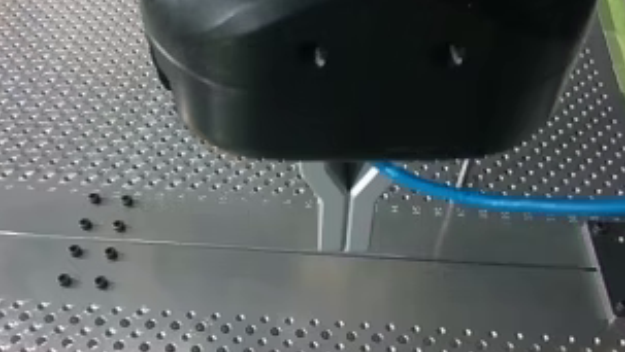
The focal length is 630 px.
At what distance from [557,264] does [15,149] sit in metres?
0.52

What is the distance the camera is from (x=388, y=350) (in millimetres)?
484

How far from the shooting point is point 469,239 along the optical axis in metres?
0.56

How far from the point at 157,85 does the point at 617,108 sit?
0.49m

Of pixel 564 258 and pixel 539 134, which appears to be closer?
pixel 564 258

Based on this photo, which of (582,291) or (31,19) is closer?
(582,291)

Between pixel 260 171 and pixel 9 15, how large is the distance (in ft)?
1.33

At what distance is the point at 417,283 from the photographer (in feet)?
1.72

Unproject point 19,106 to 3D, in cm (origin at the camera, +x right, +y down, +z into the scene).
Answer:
(-30.8, -7.4, 65.9)

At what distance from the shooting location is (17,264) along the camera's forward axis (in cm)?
52.3

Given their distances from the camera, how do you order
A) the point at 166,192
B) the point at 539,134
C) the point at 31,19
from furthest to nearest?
the point at 31,19 > the point at 539,134 > the point at 166,192

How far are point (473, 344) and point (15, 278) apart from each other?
0.38 m

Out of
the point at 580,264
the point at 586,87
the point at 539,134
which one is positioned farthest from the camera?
the point at 586,87

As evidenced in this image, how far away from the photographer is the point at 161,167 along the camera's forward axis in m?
0.60

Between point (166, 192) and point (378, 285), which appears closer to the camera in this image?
point (378, 285)

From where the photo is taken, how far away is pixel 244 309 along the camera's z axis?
1.640ft

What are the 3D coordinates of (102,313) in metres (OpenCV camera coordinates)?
(-0.169, 0.111, 0.493)

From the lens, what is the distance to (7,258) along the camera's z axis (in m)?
0.53

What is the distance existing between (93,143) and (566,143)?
47.5 cm

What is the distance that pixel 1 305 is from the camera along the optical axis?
0.49m

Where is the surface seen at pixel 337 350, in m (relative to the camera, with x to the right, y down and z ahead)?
(0.019, 0.136, 0.478)

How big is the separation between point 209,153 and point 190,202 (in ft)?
0.22

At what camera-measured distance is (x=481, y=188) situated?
599 millimetres
